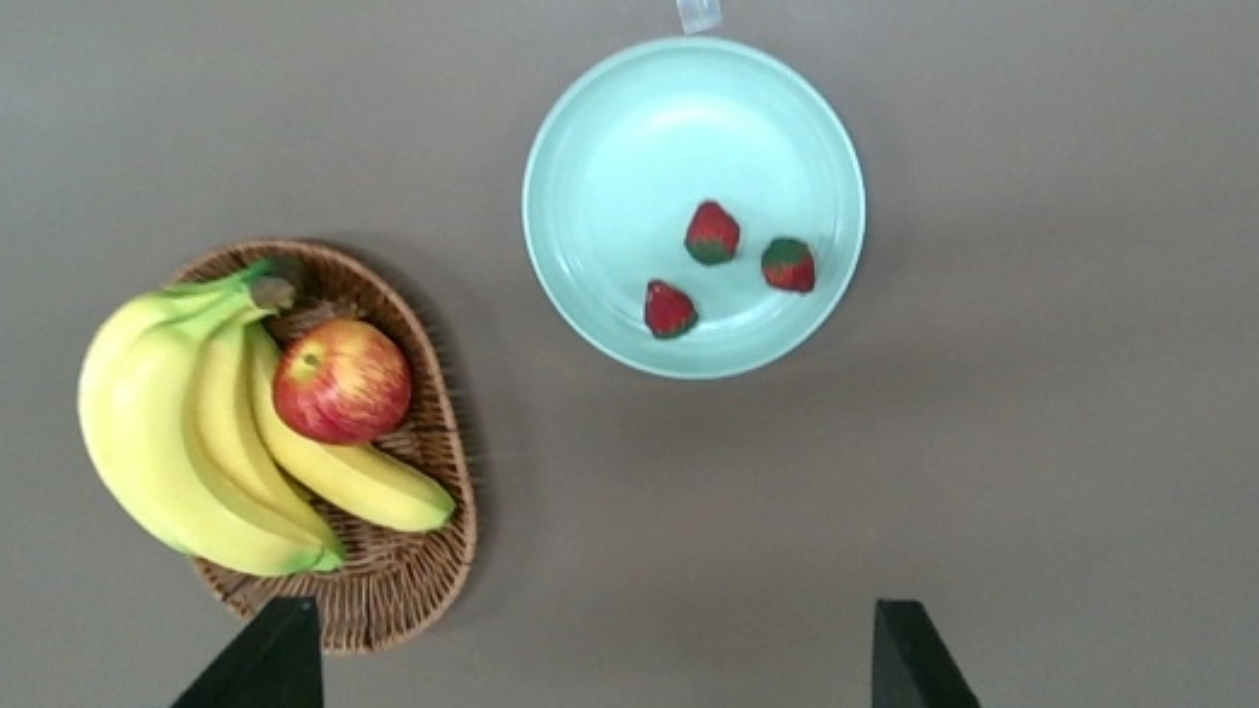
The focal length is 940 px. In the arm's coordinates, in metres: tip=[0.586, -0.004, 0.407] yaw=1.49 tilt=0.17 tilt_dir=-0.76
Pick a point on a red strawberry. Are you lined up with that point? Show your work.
Red strawberry: pixel (714, 230)
Spot straight below the gripper: (715, 223)
Offset right in the picture ≈ -0.001 m
Offset up in the picture ≈ -0.004 m
Picture right, in the arm's axes = (cos(yaw), sin(yaw)) = (cos(1.49), sin(1.49)) = (0.081, 0.997)
Picture up, in the arm's axes = (-sin(yaw), cos(yaw)) = (-0.997, 0.081)
Move = offset right * picture right + offset up * picture up = -0.001 * (0.081, 0.997) + (-0.004) * (-0.997, 0.081) = (0.004, -0.001) m
Goal = tip + move = (0.586, -0.004) + (0.004, -0.001) = (0.590, -0.005) m
Distance to move = sqrt(0.004^2 + (-0.001)^2) = 0.004 m
Lined up (within 0.02 m)? 0.004 < 0.02, so yes
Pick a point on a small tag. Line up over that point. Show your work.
Small tag: pixel (697, 1)
Spot straight below the gripper: (715, 223)
Offset right in the picture ≈ -0.011 m
Offset up in the picture ≈ 0.126 m
Picture right, in the arm's axes = (cos(yaw), sin(yaw)) = (cos(1.49), sin(1.49)) = (0.081, 0.997)
Picture up, in the arm's axes = (-sin(yaw), cos(yaw)) = (-0.997, 0.081)
Move = offset right * picture right + offset up * picture up = -0.011 * (0.081, 0.997) + 0.126 * (-0.997, 0.081) = (-0.127, -0.001) m
Goal = tip + move = (0.586, -0.004) + (-0.127, -0.001) = (0.459, -0.005) m
Distance to move = sqrt((-0.127)^2 + (-0.001)^2) = 0.127 m
Already lined up (within 0.02 m)? 0.127 >= 0.02, so no
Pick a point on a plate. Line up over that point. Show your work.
Plate: pixel (677, 122)
Spot straight below the gripper: (715, 223)
Offset right in the picture ≈ -0.023 m
Offset up in the picture ≈ 0.056 m
Picture right, in the arm's axes = (cos(yaw), sin(yaw)) = (cos(1.49), sin(1.49)) = (0.081, 0.997)
Picture up, in the arm's axes = (-sin(yaw), cos(yaw)) = (-0.997, 0.081)
Move = offset right * picture right + offset up * picture up = -0.023 * (0.081, 0.997) + 0.056 * (-0.997, 0.081) = (-0.058, -0.018) m
Goal = tip + move = (0.586, -0.004) + (-0.058, -0.018) = (0.528, -0.022) m
Distance to move = sqrt((-0.058)^2 + (-0.018)^2) = 0.061 m
Already lined up (within 0.02 m)? 0.061 >= 0.02, so no
